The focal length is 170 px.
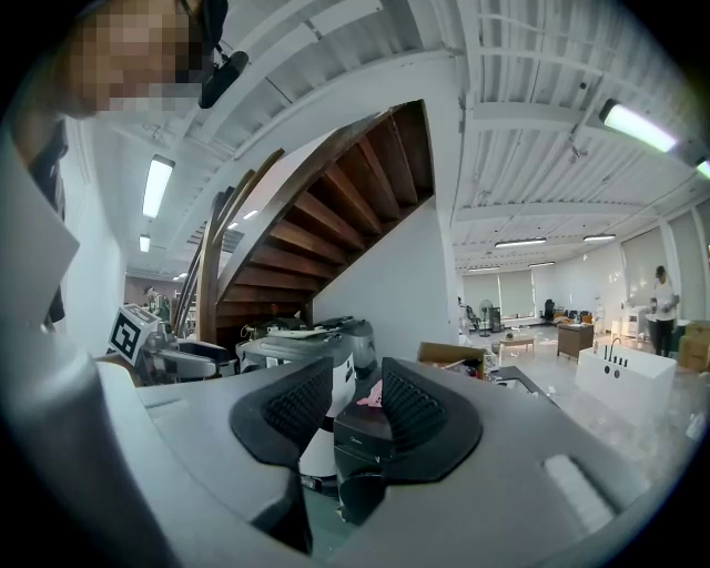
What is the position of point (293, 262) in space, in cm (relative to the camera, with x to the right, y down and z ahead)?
(-59.3, -14.4, 152.9)

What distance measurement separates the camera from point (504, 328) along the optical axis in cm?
428.5

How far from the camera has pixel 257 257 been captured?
1.19 m

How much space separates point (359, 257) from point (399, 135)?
1365mm

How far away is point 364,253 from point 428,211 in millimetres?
929

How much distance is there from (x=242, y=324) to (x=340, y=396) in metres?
1.58

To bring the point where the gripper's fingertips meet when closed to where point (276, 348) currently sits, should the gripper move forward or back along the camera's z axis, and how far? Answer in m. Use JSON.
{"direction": "forward", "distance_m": 0.724}

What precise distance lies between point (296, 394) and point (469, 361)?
1.58 meters

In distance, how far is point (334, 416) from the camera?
73.1cm

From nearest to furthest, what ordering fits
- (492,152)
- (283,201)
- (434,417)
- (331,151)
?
(434,417), (331,151), (283,201), (492,152)

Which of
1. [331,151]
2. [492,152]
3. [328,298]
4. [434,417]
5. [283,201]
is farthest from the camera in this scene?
[328,298]

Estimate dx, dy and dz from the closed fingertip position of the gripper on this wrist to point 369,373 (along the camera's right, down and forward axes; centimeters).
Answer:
(14.7, 89.0, 139.7)

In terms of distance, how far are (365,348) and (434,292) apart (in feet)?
3.12

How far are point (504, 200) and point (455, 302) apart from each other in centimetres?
164.7

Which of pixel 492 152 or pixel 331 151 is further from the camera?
pixel 492 152

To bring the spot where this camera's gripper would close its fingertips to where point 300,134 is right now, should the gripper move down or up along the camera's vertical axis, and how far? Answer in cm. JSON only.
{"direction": "up", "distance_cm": 98.4}

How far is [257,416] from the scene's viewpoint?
4.0 cm

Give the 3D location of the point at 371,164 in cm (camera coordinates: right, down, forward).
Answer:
(10.8, -78.9, 103.6)

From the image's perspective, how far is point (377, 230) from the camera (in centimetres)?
180.5

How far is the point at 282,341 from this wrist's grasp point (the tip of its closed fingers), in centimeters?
96.4

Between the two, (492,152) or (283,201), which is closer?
(283,201)

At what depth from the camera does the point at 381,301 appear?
192.6 cm

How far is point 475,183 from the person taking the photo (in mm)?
1570

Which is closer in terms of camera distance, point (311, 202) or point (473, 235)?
point (311, 202)

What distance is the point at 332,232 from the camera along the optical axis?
4.754ft

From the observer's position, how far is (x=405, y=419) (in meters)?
0.07

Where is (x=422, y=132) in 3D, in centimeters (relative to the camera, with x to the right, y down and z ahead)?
(50.8, -111.0, 98.8)
